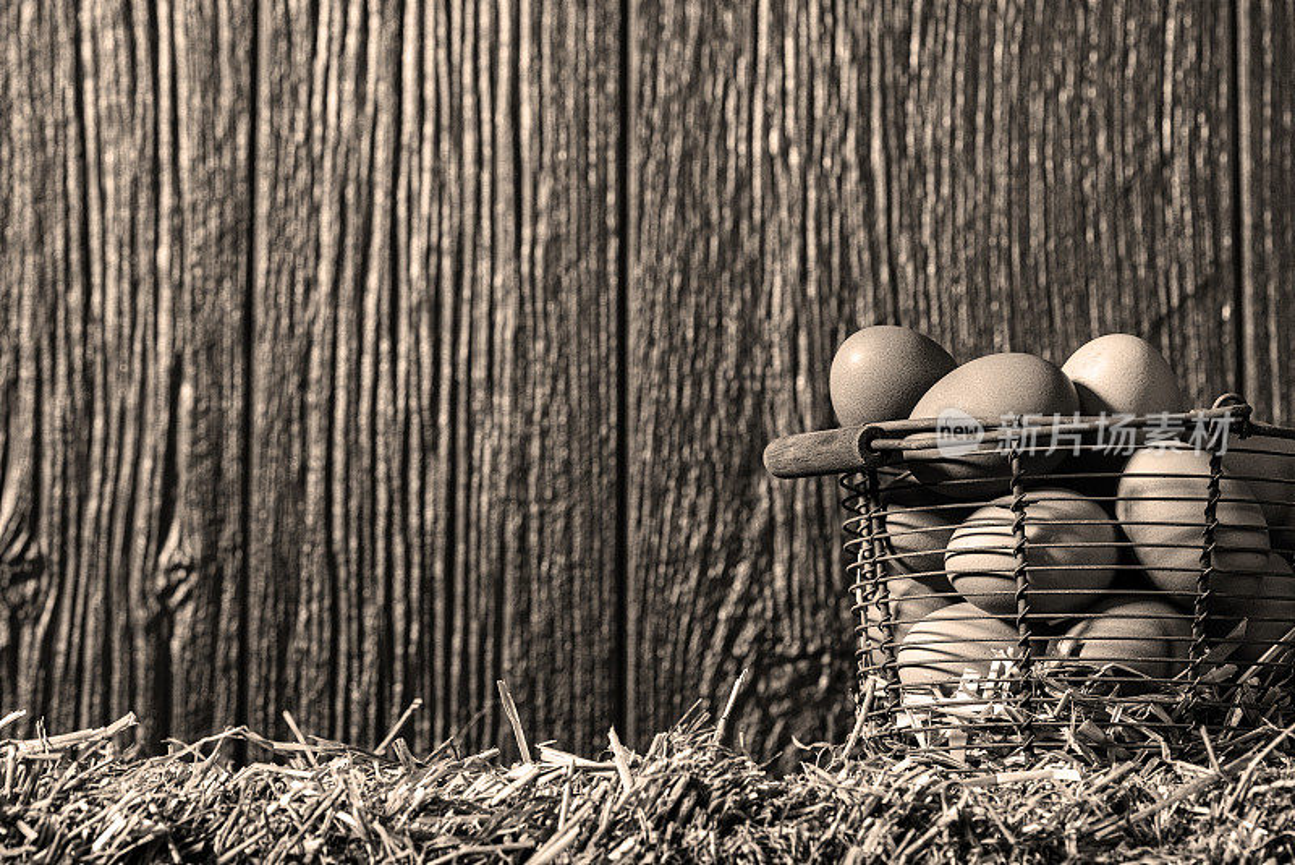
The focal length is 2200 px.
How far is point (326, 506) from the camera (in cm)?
86.3
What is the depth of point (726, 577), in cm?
86.6
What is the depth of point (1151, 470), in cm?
69.2
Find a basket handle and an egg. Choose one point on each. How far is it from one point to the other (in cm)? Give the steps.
Basket handle: at (816, 452), depth ≈ 72.9 cm
Egg: at (1048, 554), depth ≈ 68.8 cm
Offset in the image plane ≈ 7.6 cm
Depth offset = 72.9 − 68.8 = 4.1 cm
Straight-line distance = √(offset in the image plane² + depth offset²) = √(7.6² + 4.1²) = 8.6 cm
